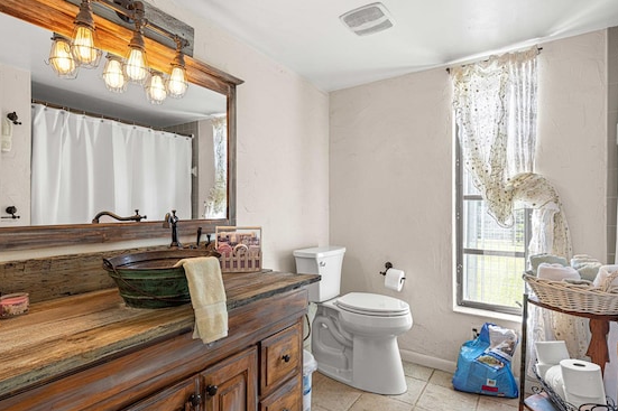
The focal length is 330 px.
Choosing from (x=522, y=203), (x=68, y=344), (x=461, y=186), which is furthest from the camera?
(x=461, y=186)

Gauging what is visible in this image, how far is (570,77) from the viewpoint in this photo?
2.03 m

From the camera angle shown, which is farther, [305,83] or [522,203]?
[305,83]

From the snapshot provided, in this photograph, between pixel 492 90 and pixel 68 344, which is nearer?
pixel 68 344

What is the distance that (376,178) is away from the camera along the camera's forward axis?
9.17ft

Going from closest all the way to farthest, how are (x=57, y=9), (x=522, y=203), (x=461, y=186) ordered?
(x=57, y=9) < (x=522, y=203) < (x=461, y=186)

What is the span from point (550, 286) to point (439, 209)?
1183mm

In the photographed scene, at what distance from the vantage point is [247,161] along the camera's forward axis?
217 centimetres

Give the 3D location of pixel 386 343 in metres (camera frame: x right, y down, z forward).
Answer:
(0.52, 0.92, 2.19)

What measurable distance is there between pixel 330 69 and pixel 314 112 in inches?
15.7

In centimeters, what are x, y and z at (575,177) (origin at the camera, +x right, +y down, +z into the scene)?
(167, -18, 202)

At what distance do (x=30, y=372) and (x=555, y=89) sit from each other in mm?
2796

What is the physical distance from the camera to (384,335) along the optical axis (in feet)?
7.00

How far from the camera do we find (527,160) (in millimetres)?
2141

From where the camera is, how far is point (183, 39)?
5.57ft

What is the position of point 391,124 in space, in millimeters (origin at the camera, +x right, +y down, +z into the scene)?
(690, -670, 2715)

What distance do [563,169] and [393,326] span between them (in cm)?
148

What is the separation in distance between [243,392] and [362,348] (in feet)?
3.83

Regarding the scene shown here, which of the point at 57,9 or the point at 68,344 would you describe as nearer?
the point at 68,344

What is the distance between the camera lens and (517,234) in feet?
7.48

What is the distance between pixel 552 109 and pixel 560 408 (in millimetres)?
1724

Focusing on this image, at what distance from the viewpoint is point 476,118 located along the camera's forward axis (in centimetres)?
234

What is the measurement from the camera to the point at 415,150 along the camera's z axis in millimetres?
2605
